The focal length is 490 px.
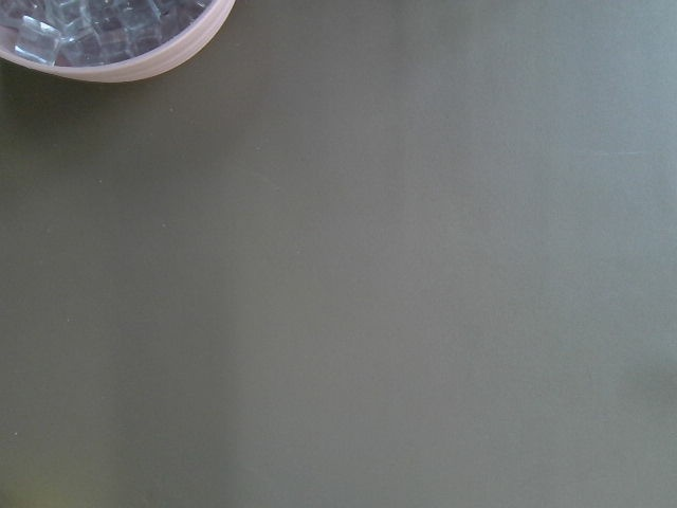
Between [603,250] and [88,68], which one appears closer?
[88,68]

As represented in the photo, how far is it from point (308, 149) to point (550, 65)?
0.20 m

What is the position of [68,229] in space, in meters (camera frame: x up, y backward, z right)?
(0.018, -0.373, -0.207)

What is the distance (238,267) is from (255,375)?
8.5 cm

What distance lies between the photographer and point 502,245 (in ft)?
1.27

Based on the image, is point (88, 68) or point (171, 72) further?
point (171, 72)

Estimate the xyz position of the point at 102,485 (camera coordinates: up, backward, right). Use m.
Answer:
(-0.179, -0.375, -0.183)

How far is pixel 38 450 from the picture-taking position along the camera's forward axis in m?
0.37

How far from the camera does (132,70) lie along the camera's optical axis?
0.29m

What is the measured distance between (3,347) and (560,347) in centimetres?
43.2

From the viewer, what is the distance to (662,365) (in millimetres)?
393

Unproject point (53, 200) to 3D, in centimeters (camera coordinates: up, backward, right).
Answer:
(4.0, -37.3, -21.8)

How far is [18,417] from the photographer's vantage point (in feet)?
1.22

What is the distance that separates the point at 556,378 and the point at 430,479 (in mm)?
129

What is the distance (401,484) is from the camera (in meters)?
0.38

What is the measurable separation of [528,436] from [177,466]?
27.6 centimetres

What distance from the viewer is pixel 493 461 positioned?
387 millimetres

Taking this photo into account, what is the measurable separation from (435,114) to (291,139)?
11.5cm

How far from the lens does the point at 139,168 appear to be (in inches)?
14.77

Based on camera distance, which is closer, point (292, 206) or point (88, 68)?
point (88, 68)

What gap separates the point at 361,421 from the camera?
38.3cm
